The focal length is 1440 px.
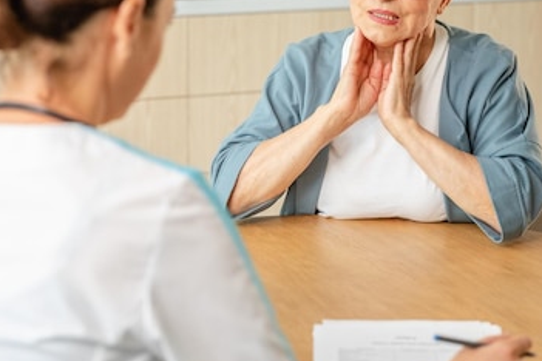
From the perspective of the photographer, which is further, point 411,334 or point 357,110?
point 357,110

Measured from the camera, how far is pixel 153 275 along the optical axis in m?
1.31

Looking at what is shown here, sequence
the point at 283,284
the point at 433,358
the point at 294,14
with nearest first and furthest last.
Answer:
the point at 433,358, the point at 283,284, the point at 294,14

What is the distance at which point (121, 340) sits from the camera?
1.33 meters

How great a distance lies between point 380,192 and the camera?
91.6 inches

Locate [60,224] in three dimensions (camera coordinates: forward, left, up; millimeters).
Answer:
(1312, 189, -40)

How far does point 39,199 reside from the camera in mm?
1327

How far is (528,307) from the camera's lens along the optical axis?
6.32ft

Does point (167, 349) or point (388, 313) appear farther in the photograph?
point (388, 313)

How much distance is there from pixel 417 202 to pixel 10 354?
1.08m

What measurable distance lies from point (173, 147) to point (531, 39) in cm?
103

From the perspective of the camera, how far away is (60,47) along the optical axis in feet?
4.59

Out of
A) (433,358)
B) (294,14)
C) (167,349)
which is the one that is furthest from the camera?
(294,14)

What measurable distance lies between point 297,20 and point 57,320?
7.82 ft

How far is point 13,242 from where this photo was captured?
1.33 m

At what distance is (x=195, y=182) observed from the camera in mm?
1349

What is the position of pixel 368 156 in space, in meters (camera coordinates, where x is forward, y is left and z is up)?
(2.34, -0.16, 0.04)

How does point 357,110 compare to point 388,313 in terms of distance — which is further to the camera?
point 357,110

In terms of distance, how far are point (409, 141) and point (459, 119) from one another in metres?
0.14

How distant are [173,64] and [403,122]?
1.37m

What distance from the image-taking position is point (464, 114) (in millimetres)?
2350

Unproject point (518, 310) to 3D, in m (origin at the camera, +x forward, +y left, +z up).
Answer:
(1.91, -0.33, -0.17)

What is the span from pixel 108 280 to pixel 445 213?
43.4 inches
